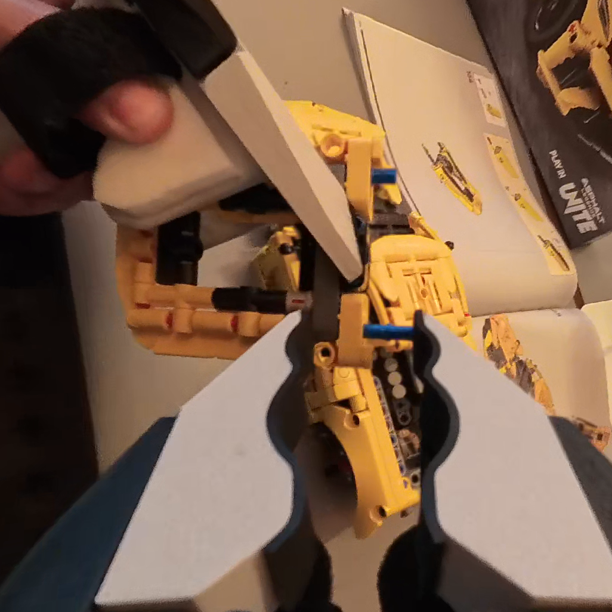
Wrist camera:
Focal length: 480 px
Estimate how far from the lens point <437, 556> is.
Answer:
Around 2.5 inches.
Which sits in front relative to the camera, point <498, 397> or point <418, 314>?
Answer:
The closer one is point <498, 397>.
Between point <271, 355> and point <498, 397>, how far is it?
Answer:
Just about 2.1 inches.
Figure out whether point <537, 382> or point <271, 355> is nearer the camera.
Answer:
Point <271, 355> is the nearer one.
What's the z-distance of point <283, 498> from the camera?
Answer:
It's 2.9 inches away.
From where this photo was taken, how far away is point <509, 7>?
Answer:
It's 20.0 inches away.
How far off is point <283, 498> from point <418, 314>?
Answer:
Best guess: 3.0 inches.
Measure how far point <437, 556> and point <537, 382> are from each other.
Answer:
14.2 inches
